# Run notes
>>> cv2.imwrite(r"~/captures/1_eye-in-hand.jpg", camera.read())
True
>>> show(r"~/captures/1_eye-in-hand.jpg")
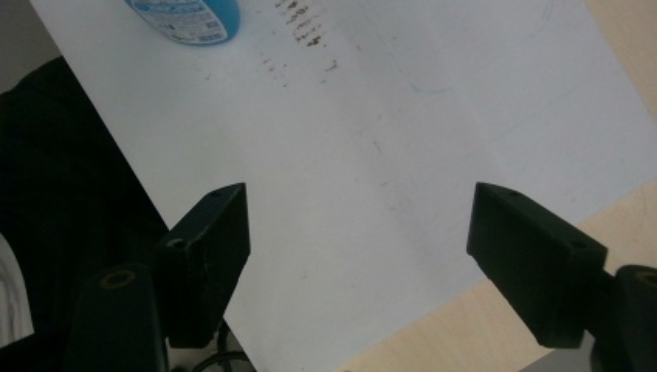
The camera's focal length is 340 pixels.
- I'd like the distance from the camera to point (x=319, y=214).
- About 35.5 centimeters.
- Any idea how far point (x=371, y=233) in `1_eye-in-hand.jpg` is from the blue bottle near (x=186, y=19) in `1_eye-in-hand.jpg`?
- About 26.4 centimeters.
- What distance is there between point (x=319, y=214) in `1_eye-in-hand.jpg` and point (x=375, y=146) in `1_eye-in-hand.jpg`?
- About 9.2 centimeters.
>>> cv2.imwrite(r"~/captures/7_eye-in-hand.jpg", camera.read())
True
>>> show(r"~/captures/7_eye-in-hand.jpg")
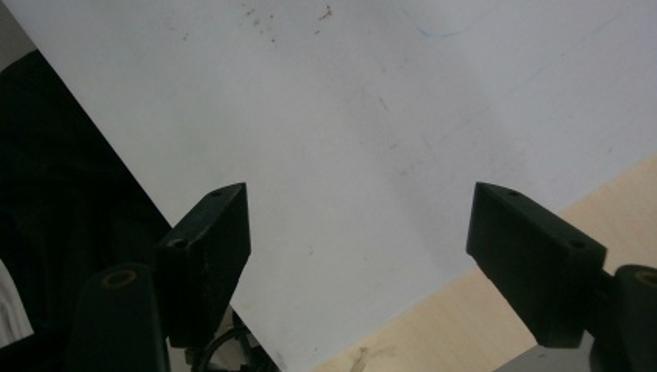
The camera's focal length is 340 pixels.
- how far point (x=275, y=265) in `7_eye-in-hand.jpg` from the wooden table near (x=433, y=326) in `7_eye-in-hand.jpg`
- About 17.0 centimeters.
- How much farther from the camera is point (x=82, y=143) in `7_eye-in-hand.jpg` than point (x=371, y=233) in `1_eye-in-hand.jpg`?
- 9.3 centimeters.
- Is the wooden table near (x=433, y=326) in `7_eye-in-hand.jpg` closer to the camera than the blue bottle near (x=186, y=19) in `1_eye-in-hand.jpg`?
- No.
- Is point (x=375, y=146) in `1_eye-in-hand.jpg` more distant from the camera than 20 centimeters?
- Yes.
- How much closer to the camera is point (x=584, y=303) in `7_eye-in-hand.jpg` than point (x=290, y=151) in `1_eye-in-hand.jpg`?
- 28.7 centimeters.
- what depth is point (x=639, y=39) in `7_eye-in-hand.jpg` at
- About 29.7 centimeters.
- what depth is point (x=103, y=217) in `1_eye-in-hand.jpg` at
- About 47.6 centimeters.
